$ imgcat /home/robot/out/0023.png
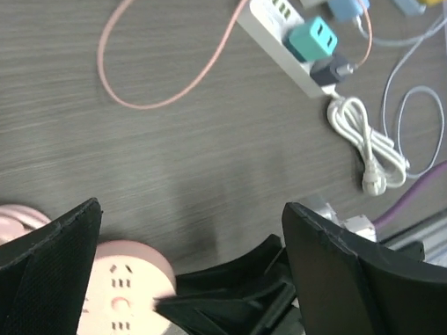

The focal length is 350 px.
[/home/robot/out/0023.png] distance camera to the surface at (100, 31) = 327 millimetres
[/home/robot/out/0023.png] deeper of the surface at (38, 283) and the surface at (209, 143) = the surface at (209, 143)
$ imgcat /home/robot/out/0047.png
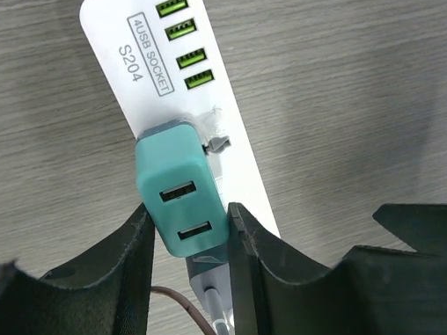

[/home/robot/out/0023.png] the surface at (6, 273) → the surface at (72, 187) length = 265 millimetres
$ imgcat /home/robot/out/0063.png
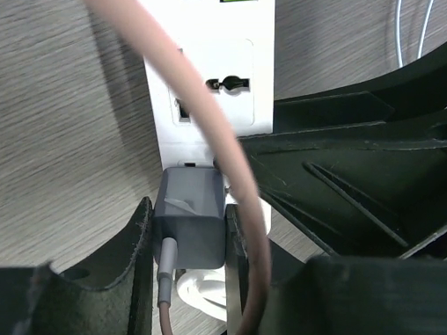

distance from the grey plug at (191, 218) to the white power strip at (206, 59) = 58 millimetres
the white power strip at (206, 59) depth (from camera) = 126 millimetres
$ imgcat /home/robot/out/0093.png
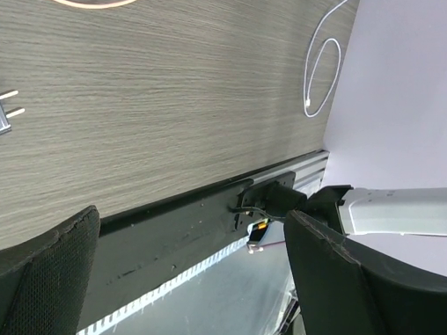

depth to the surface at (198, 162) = 433 millimetres
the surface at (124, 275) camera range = 381 millimetres
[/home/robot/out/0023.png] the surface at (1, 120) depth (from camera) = 286 millimetres
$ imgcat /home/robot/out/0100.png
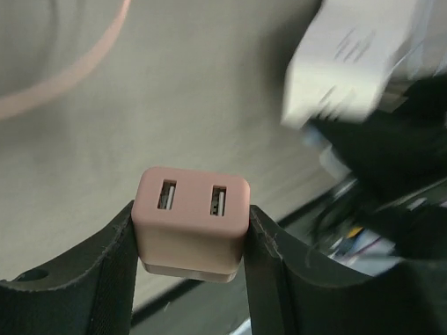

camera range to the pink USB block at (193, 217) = 121 millimetres
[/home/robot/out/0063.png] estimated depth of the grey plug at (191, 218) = 126 millimetres
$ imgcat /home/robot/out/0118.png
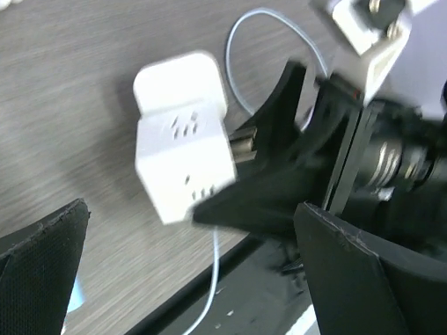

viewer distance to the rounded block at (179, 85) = 259 millimetres
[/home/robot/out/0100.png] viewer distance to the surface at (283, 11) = 257 millimetres
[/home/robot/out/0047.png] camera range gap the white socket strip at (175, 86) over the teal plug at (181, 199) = 23 millimetres
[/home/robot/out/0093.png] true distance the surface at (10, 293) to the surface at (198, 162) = 366 millimetres
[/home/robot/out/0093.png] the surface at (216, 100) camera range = 422 millimetres
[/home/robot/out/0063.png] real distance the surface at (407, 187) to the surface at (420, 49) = 208 millimetres
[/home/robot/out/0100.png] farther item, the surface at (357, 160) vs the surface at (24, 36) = the surface at (357, 160)
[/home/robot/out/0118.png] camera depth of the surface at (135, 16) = 293 millimetres
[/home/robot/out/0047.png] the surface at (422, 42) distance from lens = 219 millimetres
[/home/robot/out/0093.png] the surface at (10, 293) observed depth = 69 millimetres
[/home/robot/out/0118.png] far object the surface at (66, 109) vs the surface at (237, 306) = the surface at (237, 306)
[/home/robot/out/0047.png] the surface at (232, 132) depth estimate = 161 millimetres
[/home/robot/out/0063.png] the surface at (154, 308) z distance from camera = 100 millimetres
